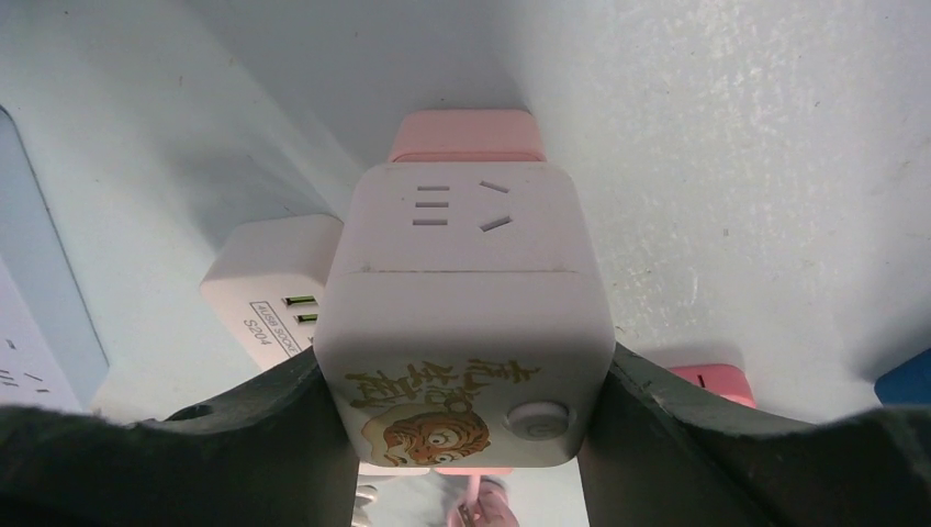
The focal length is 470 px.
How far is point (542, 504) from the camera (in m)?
0.361
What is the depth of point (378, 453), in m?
0.111
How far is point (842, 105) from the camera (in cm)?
13.3
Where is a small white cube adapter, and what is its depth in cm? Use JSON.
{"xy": [463, 348], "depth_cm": 8.8}
